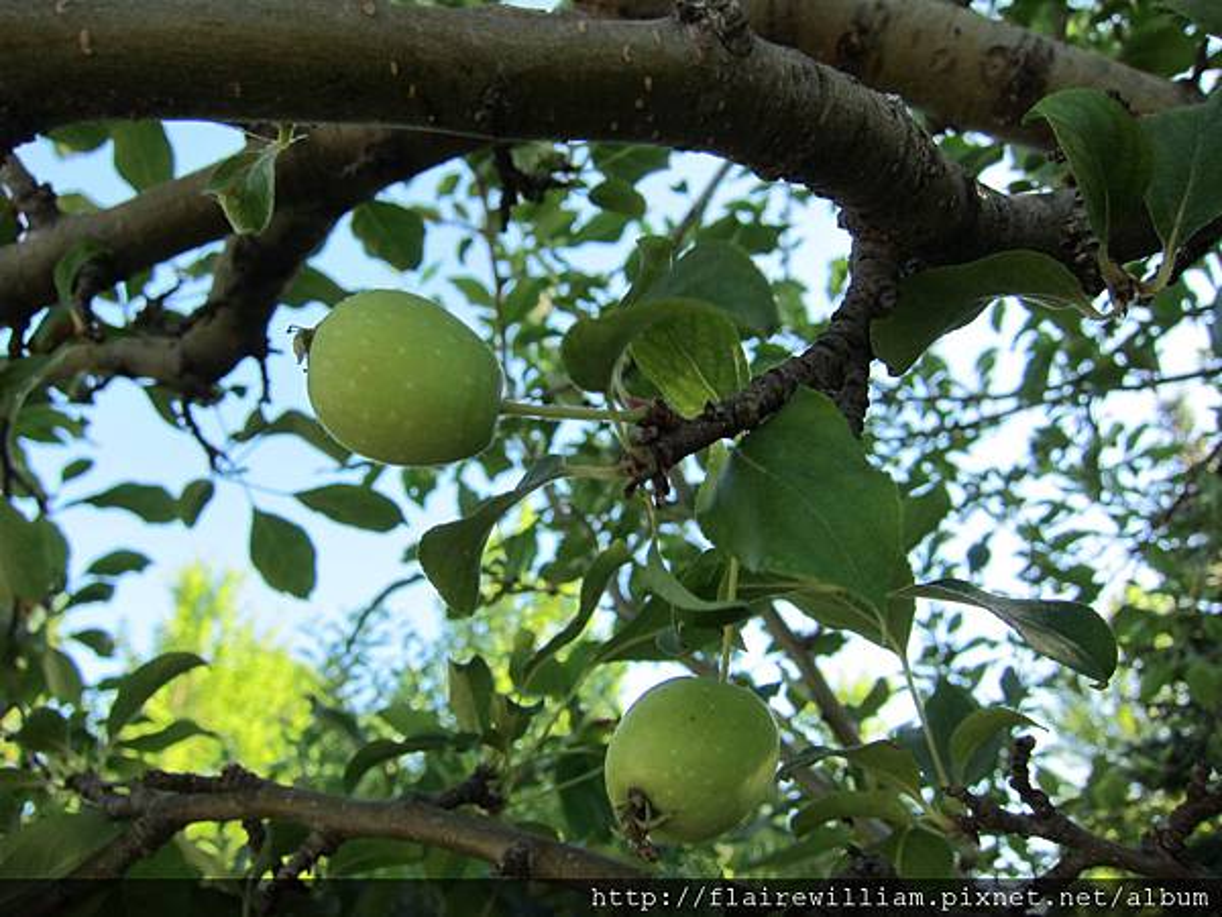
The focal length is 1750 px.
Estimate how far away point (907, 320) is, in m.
0.41
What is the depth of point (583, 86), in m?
0.38
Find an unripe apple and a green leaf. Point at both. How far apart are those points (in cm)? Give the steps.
Unripe apple: pixel (402, 380), depth ≈ 35.7 cm
Green leaf: pixel (809, 504), depth ≈ 34.9 cm
Gap across the image ≈ 8.6 cm
Depth gap = 35.7 − 34.9 = 0.8 cm
Total distance = √(gap across the image² + depth gap²) = √(8.6² + 0.8²) = 8.6 cm
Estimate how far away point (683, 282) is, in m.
0.38
